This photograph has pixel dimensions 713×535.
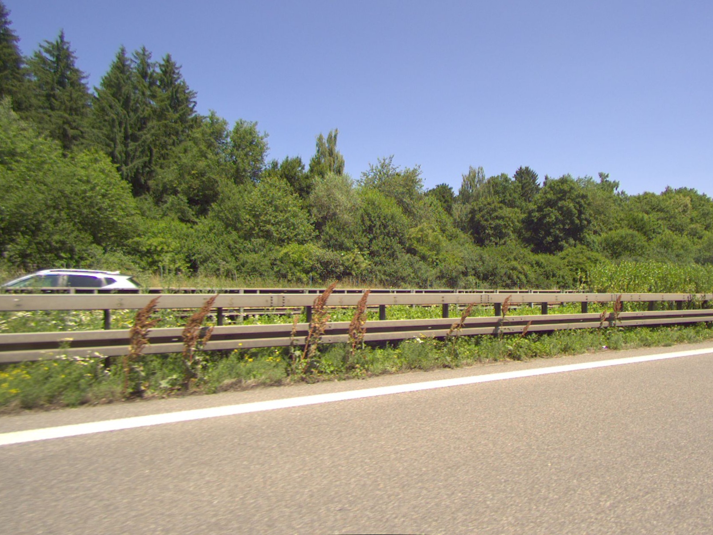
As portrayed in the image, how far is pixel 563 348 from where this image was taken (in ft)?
27.0

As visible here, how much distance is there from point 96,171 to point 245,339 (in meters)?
32.5

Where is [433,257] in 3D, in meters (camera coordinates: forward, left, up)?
(42.02, -7.51, 0.89)

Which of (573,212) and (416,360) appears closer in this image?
(416,360)

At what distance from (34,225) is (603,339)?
32.3 m

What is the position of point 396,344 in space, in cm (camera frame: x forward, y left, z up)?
(720, -68, -122)

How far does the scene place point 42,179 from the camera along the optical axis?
3084cm

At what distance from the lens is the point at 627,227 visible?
57632 millimetres

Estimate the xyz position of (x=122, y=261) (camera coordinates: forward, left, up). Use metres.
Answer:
(31.33, 16.17, 0.44)

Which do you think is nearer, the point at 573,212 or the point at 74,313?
the point at 74,313

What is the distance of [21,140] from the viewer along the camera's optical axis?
102 feet

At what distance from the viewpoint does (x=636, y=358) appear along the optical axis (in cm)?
769

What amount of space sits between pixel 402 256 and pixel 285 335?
34884 mm

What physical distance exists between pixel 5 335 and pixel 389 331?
4.84m

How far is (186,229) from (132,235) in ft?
13.6

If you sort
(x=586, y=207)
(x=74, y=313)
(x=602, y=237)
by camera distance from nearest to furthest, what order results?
(x=74, y=313) → (x=602, y=237) → (x=586, y=207)

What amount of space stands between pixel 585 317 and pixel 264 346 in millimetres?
6940

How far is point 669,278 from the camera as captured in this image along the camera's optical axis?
37.5 ft

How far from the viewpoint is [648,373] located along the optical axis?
6.46 meters

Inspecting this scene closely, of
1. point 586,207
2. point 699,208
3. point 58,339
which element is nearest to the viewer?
point 58,339

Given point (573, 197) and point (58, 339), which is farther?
point (573, 197)

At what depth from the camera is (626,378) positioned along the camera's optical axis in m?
6.15

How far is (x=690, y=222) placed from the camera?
72.5 metres
